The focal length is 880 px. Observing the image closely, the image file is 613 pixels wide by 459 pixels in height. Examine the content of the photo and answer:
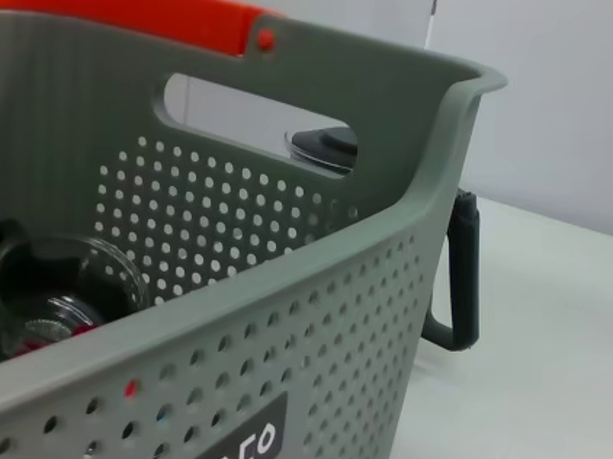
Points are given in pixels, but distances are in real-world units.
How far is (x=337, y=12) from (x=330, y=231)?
1.591 feet

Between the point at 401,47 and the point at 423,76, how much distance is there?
1.7cm

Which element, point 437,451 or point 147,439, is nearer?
point 147,439

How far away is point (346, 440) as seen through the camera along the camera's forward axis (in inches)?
11.93

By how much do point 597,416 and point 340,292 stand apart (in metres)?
0.305

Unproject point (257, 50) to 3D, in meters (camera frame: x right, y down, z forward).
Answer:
(-0.022, -0.082, 0.412)

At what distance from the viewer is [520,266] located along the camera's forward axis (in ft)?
2.383

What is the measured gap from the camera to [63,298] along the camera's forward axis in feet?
1.504

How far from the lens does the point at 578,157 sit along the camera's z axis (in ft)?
2.827

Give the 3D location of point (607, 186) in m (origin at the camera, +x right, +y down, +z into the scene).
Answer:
(0.292, -0.042, 0.854)

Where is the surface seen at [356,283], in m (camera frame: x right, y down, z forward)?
(0.015, 0.017, 0.269)

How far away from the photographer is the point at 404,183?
38.0 centimetres

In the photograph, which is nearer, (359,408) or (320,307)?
(320,307)

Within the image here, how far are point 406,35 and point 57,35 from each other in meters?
0.517

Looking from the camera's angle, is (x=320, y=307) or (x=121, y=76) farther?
(x=121, y=76)

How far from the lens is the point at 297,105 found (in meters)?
0.407

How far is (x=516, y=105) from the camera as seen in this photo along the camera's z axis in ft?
2.889

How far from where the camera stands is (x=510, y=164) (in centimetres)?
89.7

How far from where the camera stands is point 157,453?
201 millimetres

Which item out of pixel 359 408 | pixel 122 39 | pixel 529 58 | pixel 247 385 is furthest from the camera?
pixel 529 58

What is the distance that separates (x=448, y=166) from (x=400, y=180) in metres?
0.093

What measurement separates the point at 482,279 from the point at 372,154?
324 millimetres

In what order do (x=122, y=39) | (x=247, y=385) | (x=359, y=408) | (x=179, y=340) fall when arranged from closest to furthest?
(x=179, y=340), (x=247, y=385), (x=359, y=408), (x=122, y=39)
